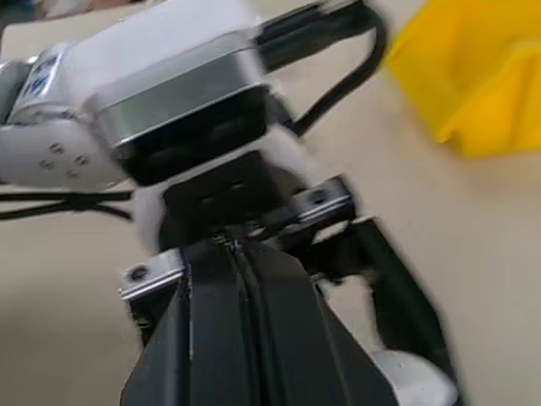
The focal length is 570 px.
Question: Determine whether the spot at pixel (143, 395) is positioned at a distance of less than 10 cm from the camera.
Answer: yes

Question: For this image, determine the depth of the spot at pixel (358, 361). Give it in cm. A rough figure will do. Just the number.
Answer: 7

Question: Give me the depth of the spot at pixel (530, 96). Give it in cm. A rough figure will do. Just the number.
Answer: 36

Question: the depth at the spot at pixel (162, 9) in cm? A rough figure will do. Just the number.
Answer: 16

